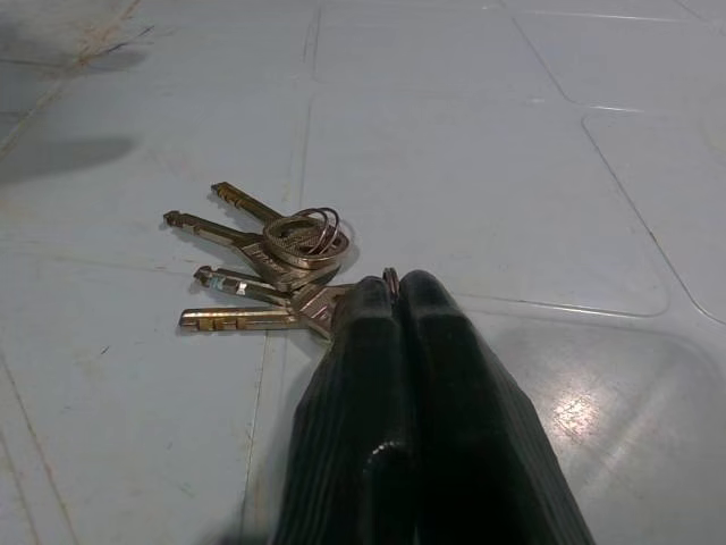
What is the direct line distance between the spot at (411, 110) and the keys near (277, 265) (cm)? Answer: 10.2 centimetres.
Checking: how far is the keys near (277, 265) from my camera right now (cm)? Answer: 12.8 centimetres.
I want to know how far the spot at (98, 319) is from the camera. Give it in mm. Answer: 118 millimetres.
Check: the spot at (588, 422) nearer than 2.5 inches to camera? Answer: Nope.
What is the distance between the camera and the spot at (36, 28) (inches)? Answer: 9.2 inches.
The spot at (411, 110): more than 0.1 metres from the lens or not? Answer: Yep.
